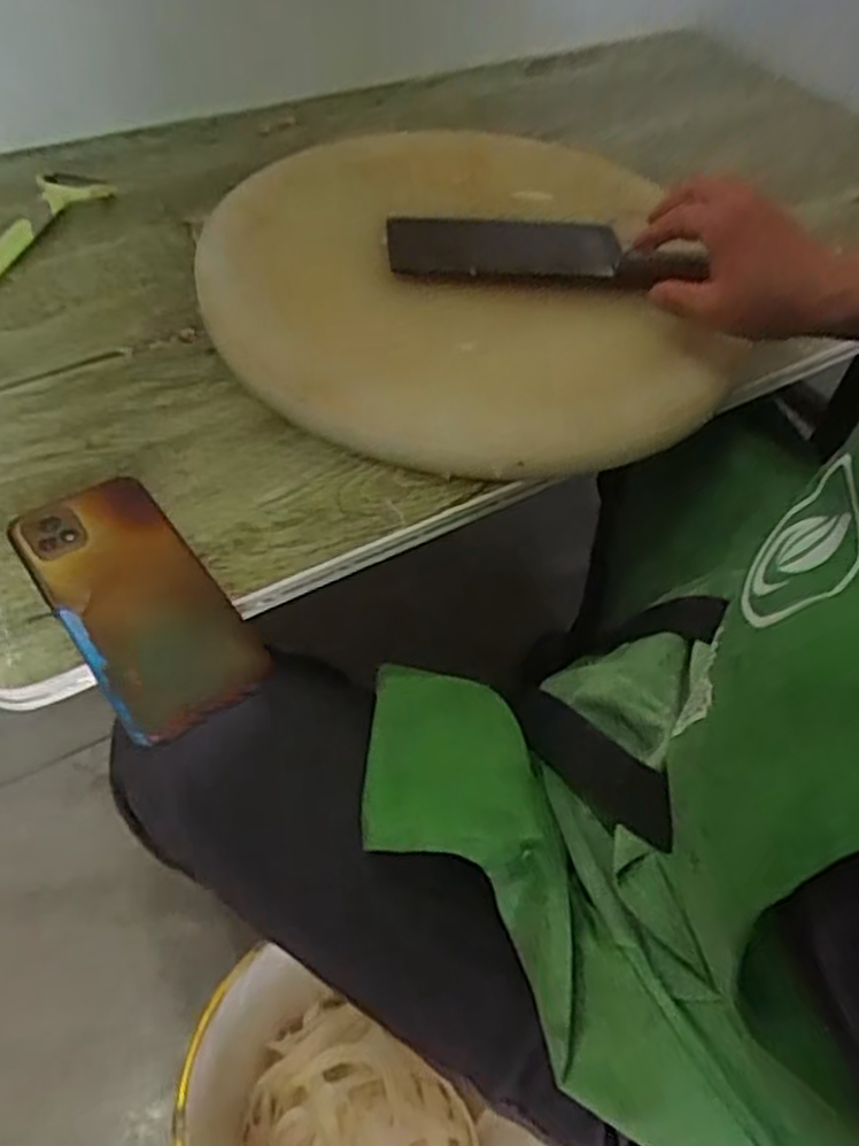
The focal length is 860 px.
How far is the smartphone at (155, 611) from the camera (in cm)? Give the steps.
Opposite edges: (71, 496), (207, 716)
Physical span across the view ≈ 13.6 cm
Span in the image = √((207 − 71)² + (716 − 496)²) = 259 px
Distance = focal length × physical span / span in the image = 860 × 13.6 / 259 = 45.2 cm
